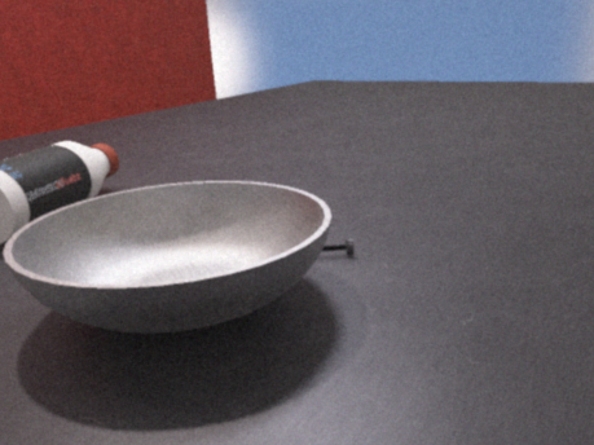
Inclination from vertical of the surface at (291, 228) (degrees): 38
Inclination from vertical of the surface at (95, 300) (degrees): 13
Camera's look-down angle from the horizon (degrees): 19
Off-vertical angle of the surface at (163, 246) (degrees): 57
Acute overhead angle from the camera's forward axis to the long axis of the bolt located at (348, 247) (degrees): 88
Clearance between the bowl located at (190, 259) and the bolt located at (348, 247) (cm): 2
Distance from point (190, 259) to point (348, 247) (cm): 9
